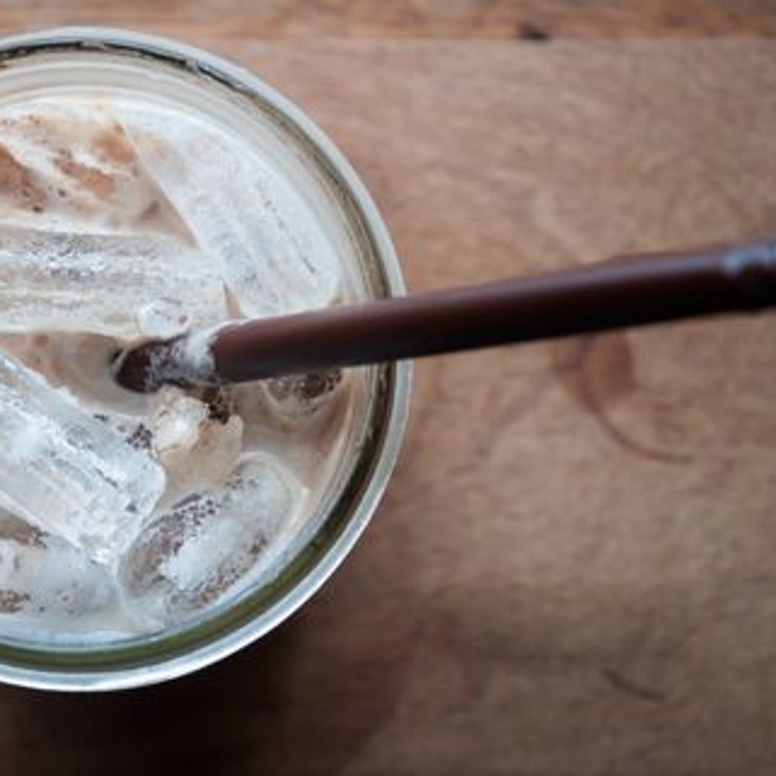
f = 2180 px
Guess how far the ice cube @ (61, 281) is from the lens. 26.2 centimetres.
